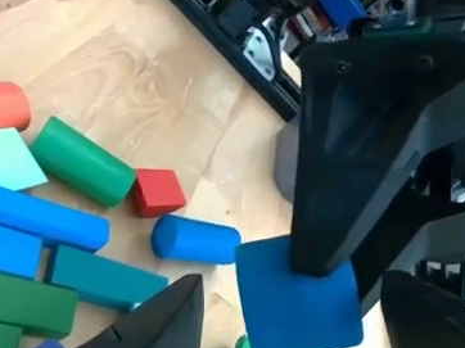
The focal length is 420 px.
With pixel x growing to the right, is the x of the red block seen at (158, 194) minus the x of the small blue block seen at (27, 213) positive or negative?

positive

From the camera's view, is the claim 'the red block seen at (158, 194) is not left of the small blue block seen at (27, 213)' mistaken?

no

